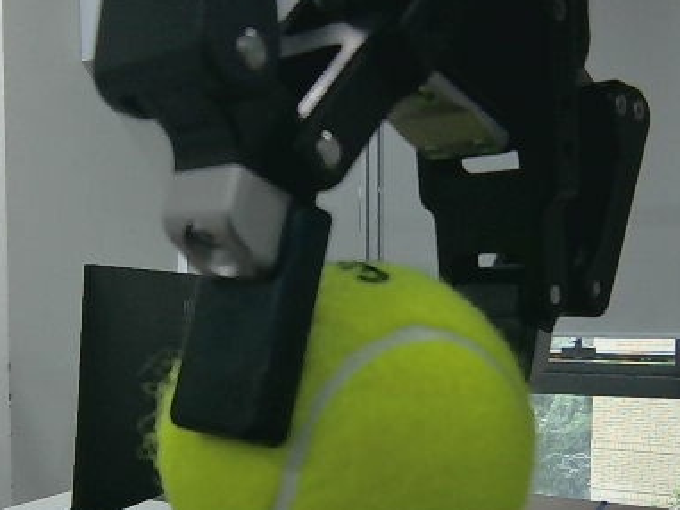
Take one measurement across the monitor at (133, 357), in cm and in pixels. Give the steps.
Real size ≈ 31.7 cm
Edges: (120, 508), (141, 270)
Apparent size = √((141 - 120)² + (508 - 270)²) = 239 px
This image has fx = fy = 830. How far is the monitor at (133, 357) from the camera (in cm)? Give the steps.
Distance from the camera = focal length × real size / apparent size = 830 × 31.7 / 239 = 110.1 cm
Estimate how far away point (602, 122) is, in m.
0.200
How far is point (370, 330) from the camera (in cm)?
13.6
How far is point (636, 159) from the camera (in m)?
0.206
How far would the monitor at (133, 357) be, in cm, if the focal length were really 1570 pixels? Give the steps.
Distance from the camera = focal length × real size / apparent size = 1570 × 31.7 / 239 = 208.2 cm
